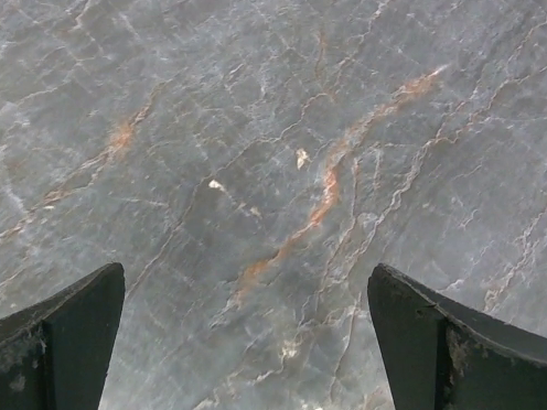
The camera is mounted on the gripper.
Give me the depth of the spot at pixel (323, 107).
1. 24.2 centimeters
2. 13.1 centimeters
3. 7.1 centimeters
1
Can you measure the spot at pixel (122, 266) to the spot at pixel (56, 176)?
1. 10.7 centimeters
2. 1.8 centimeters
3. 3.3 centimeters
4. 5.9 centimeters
4
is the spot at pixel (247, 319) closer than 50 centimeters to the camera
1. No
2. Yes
2
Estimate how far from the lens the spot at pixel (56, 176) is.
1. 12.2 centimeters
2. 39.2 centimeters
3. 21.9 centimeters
3
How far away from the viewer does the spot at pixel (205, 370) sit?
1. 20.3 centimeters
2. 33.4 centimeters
1
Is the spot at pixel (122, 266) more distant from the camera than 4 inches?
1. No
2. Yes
2
